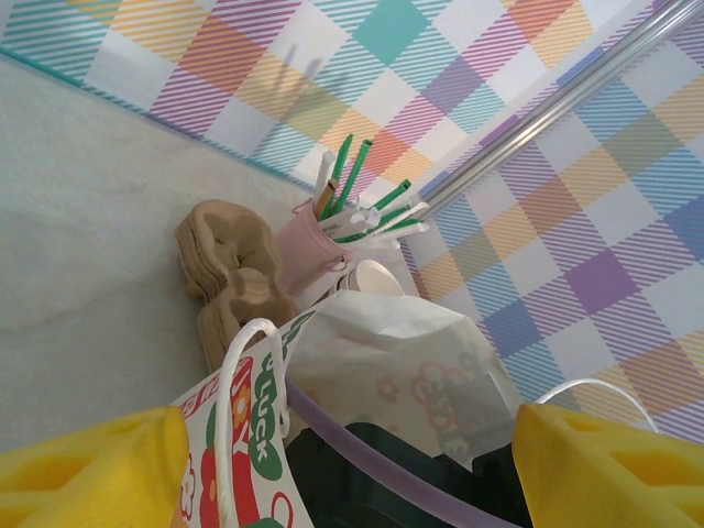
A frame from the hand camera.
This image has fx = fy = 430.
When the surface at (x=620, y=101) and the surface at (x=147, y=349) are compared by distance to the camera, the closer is the surface at (x=147, y=349).
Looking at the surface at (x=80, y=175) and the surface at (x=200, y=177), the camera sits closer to the surface at (x=80, y=175).
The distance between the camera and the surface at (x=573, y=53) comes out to 77 cm.
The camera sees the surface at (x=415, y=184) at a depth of 95 cm.
